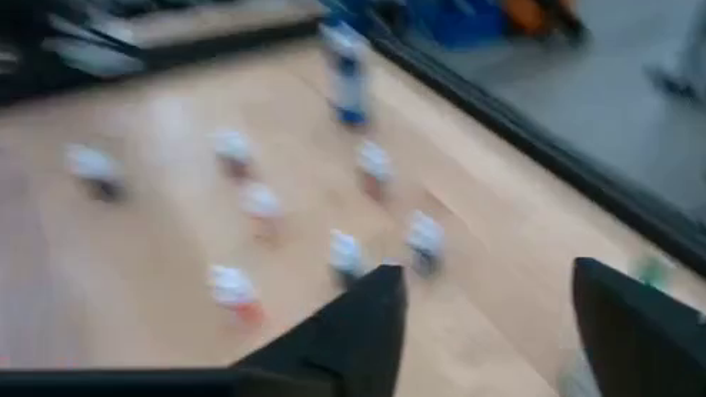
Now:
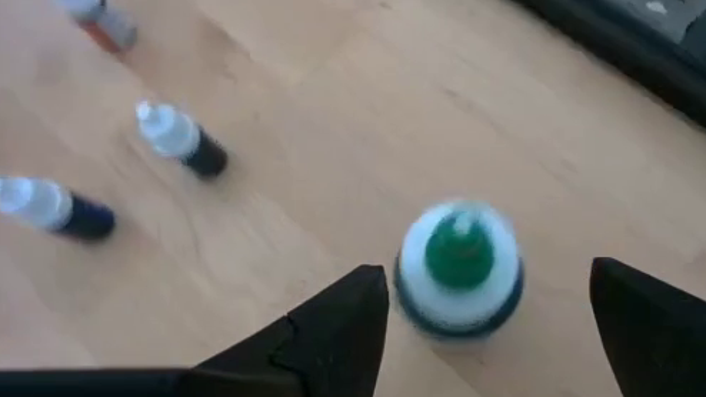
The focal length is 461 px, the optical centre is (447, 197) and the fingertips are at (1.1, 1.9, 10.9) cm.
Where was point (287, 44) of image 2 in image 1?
[478, 214]
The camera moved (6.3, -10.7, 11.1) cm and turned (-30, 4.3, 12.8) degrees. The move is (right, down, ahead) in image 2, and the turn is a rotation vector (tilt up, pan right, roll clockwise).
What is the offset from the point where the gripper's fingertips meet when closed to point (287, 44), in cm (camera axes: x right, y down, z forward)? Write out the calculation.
In image 1: (478, 214)
Lens distortion: small
With the camera's turn undone = (478, 214) rotated by (30, -4.3, -12.8) degrees = (418, -49)
Parallax in x = 418 − 287 = 131 px
Pixels from centre = 418 − 447 = -29 px
Depth = (focal length × move right − pixels from centre × move ahead) / parallax = (461 × 6.3 − (-29) × 11.1) / 131 = (2904.3 − (-321.9)) / 131 = 3226.2 / 131 = 24.6 cm
Right of the camera = (x − centre x) × depth / focal length = (287 − 447) × 24.6 / 461 = -8.5 cm
Down from the camera = (y − centre y) × depth / focal length = (44 − 197) × 24.6 / 461 = -8.2 cm
Offset = (right, down, depth) − fingertips = (-8.5, -8.2, 24.6) − (1.1, 1.9, 10.9) = (-9.6, -10.1, 13.7) cm
Between the fingers? no
